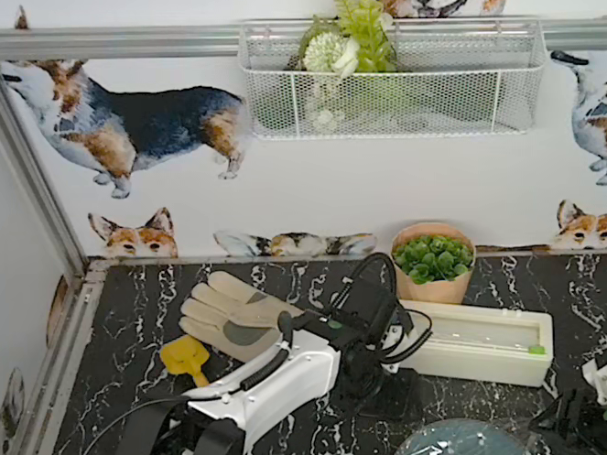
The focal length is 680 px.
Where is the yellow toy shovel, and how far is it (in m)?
(184, 355), 1.089 m
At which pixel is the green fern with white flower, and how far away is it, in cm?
(353, 37), 83.4 cm
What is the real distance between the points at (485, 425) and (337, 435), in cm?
21.8
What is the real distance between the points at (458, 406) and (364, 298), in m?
0.33
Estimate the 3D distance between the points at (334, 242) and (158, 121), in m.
0.37
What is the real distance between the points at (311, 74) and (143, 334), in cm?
53.1
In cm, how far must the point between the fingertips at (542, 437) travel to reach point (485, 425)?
8.4
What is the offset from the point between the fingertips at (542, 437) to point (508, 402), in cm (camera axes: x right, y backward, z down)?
-2.5, -11.0, -3.4
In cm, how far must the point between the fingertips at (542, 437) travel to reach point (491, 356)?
14.5
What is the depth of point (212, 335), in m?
1.13
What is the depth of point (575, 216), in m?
1.23
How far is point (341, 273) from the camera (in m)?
1.23
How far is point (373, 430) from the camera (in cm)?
101.5
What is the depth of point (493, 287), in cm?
120.1
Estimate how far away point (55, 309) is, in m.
1.21
